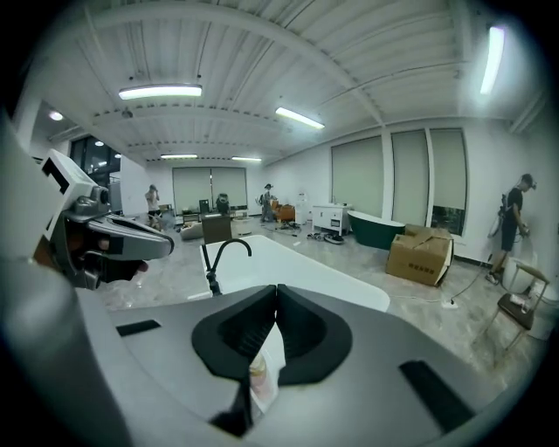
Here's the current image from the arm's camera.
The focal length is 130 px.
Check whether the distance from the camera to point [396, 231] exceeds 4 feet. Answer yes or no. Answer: yes
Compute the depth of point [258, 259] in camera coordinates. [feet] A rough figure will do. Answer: 5 feet
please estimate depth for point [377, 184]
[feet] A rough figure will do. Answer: 9 feet
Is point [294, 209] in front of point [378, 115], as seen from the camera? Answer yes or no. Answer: no
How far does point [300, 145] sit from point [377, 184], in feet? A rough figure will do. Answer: 9 feet
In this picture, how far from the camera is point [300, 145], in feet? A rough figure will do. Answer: 14 feet
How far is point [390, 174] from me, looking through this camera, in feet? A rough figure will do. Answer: 8 feet
